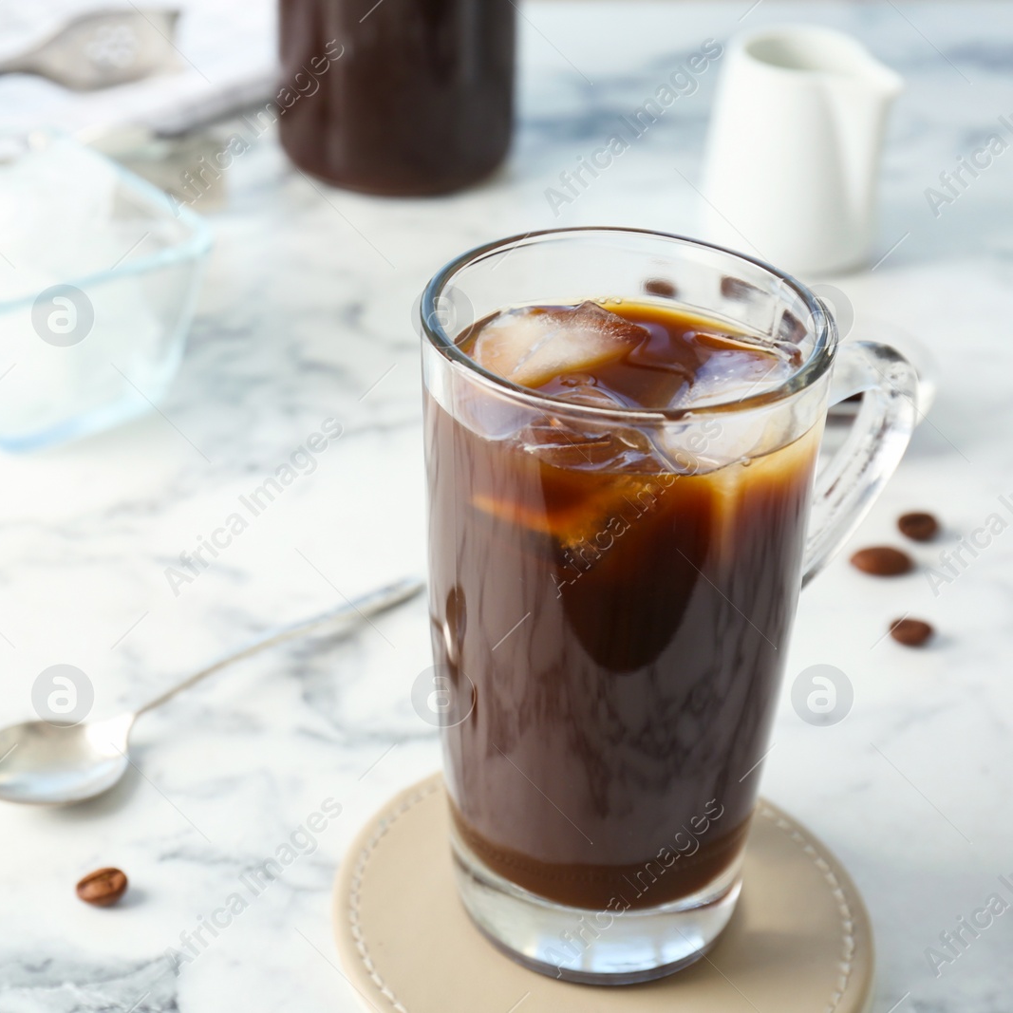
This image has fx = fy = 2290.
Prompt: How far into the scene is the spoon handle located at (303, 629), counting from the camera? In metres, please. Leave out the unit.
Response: 0.52

